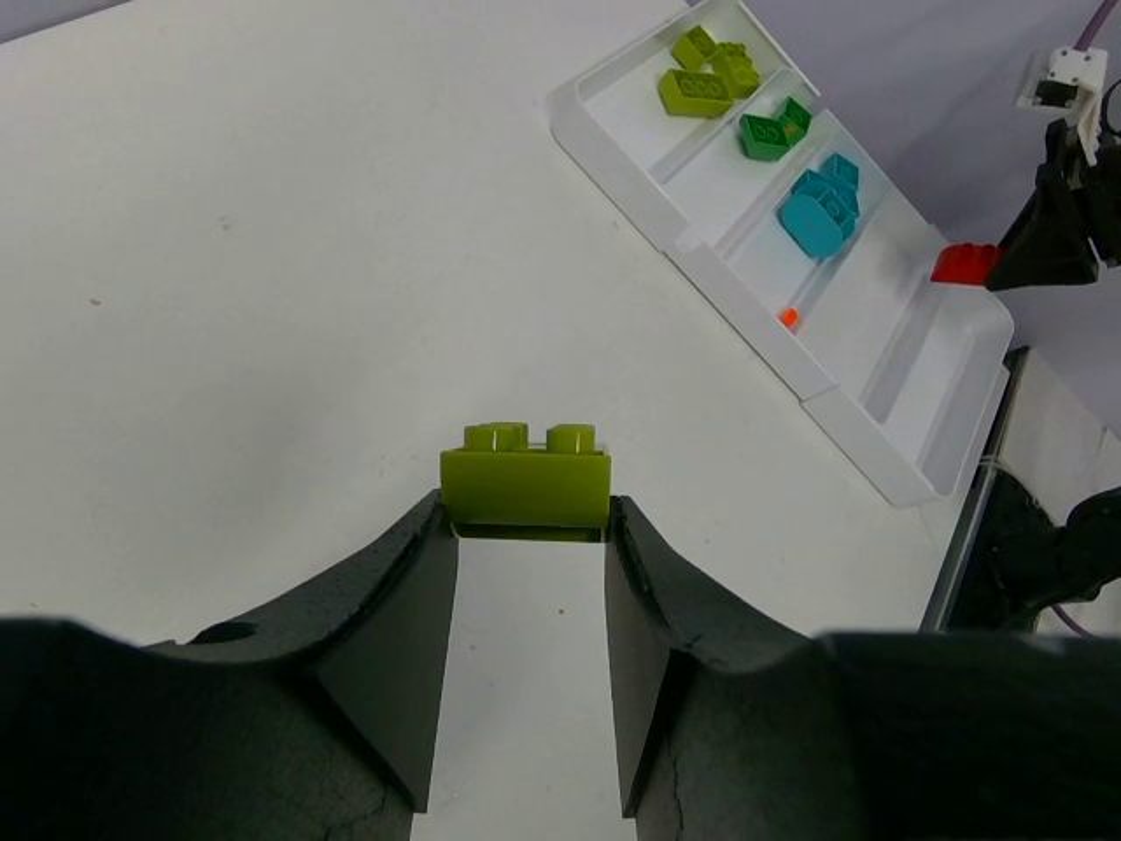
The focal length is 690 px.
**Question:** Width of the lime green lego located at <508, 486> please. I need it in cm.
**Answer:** 2.2 centimetres.

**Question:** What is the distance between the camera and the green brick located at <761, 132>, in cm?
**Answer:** 61.3 centimetres.

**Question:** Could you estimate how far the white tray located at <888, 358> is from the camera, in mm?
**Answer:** 625 millimetres.

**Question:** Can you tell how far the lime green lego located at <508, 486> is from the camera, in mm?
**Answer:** 127 millimetres.

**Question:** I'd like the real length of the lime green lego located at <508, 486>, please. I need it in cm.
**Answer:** 3.1 centimetres.

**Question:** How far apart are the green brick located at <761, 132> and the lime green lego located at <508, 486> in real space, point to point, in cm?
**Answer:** 59.1 centimetres.

